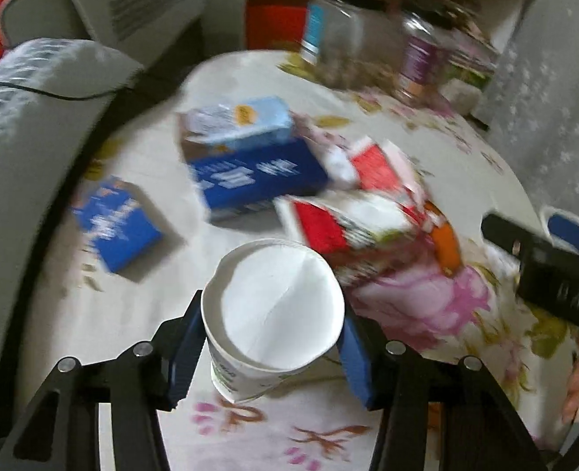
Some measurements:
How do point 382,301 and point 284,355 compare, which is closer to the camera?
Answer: Point 284,355.
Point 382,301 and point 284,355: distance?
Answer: Approx. 5.5 inches.
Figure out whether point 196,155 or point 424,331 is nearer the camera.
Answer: Point 424,331.
